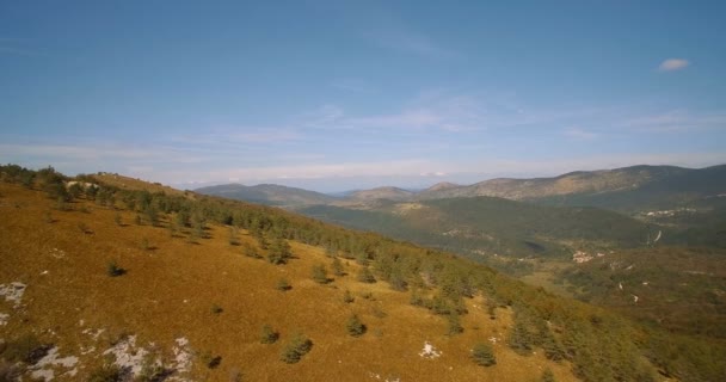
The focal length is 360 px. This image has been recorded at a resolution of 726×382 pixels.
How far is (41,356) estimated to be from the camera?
3725 centimetres

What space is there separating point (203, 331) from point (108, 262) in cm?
2186

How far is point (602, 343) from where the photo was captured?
71750 millimetres

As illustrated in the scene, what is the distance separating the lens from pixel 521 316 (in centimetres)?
7144

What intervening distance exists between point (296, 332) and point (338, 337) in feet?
25.7

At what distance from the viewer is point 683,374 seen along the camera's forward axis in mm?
75688

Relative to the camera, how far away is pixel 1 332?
125ft

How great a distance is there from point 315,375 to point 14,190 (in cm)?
7994

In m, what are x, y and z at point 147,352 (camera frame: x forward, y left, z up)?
(41.28, 24.86, -18.66)

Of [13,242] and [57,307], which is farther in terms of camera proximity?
[13,242]

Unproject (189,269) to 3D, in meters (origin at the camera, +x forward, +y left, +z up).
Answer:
(62.47, 30.32, -13.65)

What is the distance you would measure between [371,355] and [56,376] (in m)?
35.5

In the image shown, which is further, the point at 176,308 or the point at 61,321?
the point at 176,308

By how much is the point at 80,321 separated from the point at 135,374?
11.0 metres

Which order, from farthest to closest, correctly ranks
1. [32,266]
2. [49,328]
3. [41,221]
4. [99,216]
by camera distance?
1. [99,216]
2. [41,221]
3. [32,266]
4. [49,328]

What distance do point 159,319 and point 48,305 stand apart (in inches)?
492

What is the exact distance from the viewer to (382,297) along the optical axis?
7406 cm

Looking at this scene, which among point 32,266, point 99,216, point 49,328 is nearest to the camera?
point 49,328

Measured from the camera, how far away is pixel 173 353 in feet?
139

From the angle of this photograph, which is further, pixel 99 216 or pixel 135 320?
pixel 99 216

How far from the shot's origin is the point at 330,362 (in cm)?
4756

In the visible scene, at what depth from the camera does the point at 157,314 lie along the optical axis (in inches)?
1875

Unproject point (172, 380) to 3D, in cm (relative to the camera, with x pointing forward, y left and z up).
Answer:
(3909, 2080, -2067)
